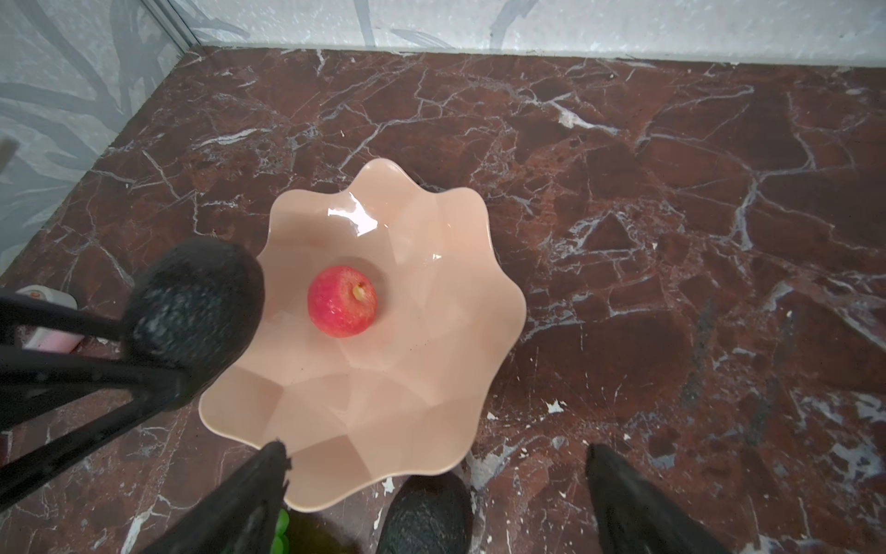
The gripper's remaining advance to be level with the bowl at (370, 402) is 5 inches.
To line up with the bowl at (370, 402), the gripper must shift left.
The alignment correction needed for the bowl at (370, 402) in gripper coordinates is 2 inches left and 4 inches down.
